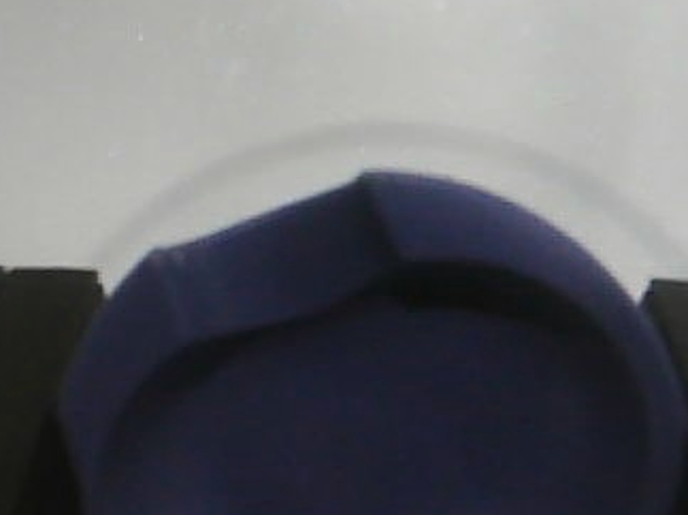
> For this image, determine the depth of point (190,458). (Unit: centimeters) Tell me briefly.
About 8.5 centimetres from the camera.
> is point (407,298) further away than 5.4 centimetres from cam
True or false?
true
> How much larger is the depth of point (599,24) than that of point (661,326) (centimeters)? Tell me briefly.
My estimate is 14.0 centimetres.
